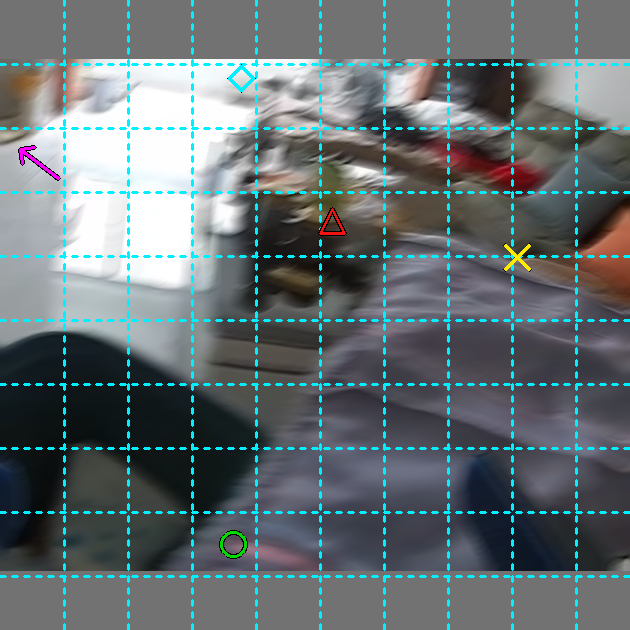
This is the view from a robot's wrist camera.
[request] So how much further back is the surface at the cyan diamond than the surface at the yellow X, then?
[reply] 2.56 m
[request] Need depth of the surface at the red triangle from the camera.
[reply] 1.13 m
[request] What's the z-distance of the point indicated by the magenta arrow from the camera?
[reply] 2.52 m
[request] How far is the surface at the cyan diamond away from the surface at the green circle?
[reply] 4.79 m
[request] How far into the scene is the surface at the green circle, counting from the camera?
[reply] 0.17 m
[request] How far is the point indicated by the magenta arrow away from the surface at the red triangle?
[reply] 2.22 m
